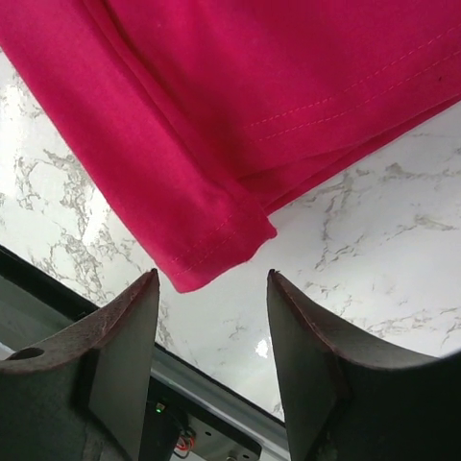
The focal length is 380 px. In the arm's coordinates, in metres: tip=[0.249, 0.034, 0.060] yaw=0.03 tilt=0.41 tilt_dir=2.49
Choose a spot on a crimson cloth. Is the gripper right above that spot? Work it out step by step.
Crimson cloth: at (206, 110)
Where the gripper would land: (220, 267)
Error right in the picture ≈ -0.014 m
Error up in the picture ≈ 0.056 m
Picture right, in the arm's axes = (cos(yaw), sin(yaw)) = (cos(0.03), sin(0.03)) = (1.000, 0.030)
Picture up, in the arm's axes = (-sin(yaw), cos(yaw)) = (-0.030, 1.000)
Move = error right × picture right + error up × picture up = -0.014 × (1.000, 0.030) + 0.056 × (-0.030, 1.000) = (-0.016, 0.056) m
Target = tip + move = (0.249, 0.034) + (-0.016, 0.056) = (0.233, 0.090) m
Distance to move = √((-0.016)² + 0.056²) = 0.058 m
Lined up (within 0.02 m)? 0.058 ≥ 0.02, so no
